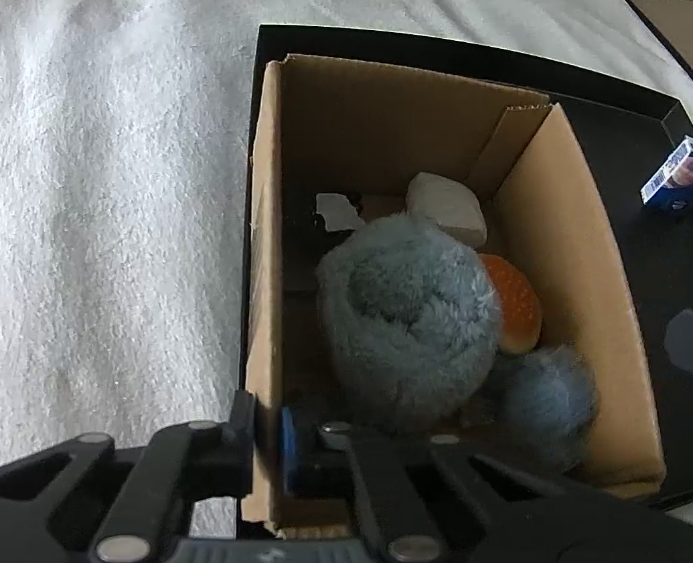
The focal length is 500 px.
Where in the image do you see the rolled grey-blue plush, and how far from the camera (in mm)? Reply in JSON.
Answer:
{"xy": [404, 321], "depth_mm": 195}

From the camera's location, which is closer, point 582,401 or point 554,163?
point 582,401

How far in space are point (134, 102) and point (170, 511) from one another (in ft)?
1.022

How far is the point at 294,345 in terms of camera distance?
0.750 ft

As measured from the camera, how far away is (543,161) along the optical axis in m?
0.238

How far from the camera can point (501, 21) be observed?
0.435 metres

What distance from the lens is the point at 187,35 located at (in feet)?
1.135

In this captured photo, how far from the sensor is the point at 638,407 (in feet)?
0.538

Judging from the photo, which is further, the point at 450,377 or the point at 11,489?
the point at 450,377

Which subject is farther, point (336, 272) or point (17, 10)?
point (17, 10)

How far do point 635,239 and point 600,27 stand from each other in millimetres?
306

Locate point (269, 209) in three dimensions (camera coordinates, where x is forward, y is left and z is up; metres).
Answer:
(0.164, 0.025, 0.024)

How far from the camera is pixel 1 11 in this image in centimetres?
34.0

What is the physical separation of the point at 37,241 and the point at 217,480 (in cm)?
22.1

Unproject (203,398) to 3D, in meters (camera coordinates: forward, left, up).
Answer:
(0.222, 0.066, -0.055)

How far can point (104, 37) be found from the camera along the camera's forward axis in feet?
1.106

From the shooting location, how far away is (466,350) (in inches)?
7.26

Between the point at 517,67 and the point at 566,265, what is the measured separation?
0.704 feet

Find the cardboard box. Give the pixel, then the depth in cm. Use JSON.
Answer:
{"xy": [578, 214], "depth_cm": 21.6}

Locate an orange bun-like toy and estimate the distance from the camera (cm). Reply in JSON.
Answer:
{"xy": [514, 301], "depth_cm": 23.3}
